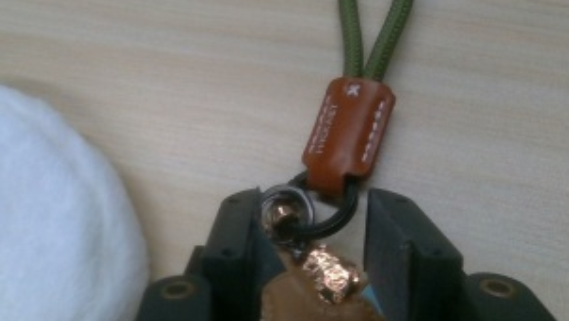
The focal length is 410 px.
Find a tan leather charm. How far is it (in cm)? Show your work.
Pixel: (355, 110)
Edge pixels: (327, 193), (365, 80)
Apparent size = √((365 − 327)² + (193 − 80)²) = 119 px
True size ≈ 4.0 cm
Depth = focal length × true size ÷ apparent size = 410 × 4.0 ÷ 119 = 13.8 cm
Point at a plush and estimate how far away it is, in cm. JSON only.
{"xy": [12, 246], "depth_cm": 14.5}
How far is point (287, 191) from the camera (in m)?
0.142
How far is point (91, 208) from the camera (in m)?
0.144
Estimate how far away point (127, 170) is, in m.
0.167
